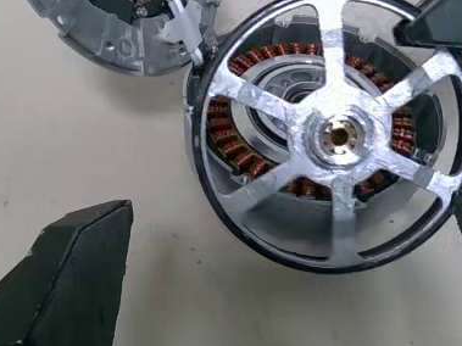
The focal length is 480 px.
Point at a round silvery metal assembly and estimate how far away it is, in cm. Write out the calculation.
Location: (317, 129)
Endpoints: (235, 32), (434, 231)
Size in pixels = √((434 − 235)² + (231 − 32)²) = 281 px
True size ≈ 7.8 cm
Distance from the camera = focal length × true size / size in pixels = 480 × 7.8 / 281 = 13.3 cm
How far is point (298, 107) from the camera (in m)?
0.127
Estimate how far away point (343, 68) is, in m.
0.126
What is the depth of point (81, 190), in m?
0.154
